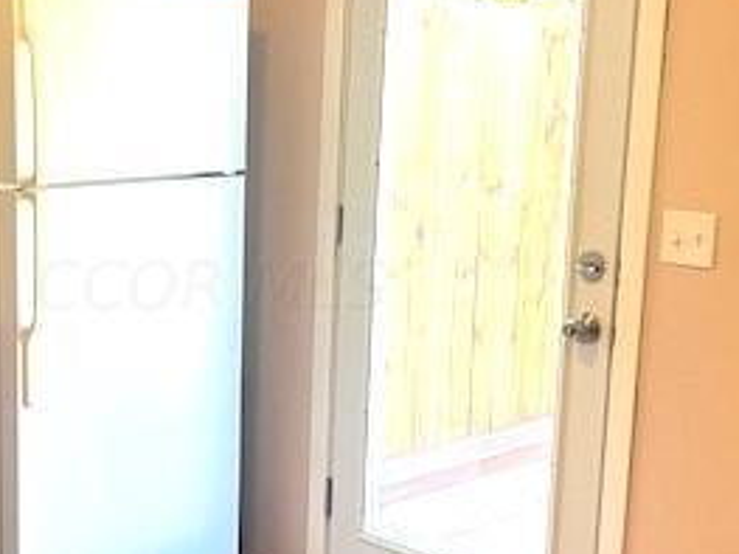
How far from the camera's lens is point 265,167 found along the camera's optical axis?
3.50 m

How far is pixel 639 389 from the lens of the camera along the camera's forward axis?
9.23 feet

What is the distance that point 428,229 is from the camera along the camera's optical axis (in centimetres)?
317

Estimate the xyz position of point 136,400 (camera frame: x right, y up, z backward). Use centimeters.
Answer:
(-58, -31, -314)

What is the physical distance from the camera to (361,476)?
338 centimetres

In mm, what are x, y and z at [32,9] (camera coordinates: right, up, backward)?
(-742, 589, -2750)

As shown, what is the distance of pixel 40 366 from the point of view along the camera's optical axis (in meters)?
2.90

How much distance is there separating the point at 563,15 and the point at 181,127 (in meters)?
0.94

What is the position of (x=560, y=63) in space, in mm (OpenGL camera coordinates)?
(408, 465, -2858)

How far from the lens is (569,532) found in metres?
2.95

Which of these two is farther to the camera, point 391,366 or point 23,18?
point 391,366

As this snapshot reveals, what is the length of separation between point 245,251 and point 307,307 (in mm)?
267

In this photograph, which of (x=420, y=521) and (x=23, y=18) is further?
(x=420, y=521)

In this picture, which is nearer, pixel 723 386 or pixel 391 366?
pixel 723 386

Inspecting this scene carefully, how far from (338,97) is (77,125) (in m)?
0.73

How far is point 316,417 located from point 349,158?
2.32 ft

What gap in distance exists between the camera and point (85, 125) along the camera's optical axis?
290 cm

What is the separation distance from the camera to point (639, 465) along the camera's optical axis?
283 cm

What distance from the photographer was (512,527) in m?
3.10

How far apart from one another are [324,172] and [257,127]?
0.98 ft

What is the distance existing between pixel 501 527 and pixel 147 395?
92 centimetres
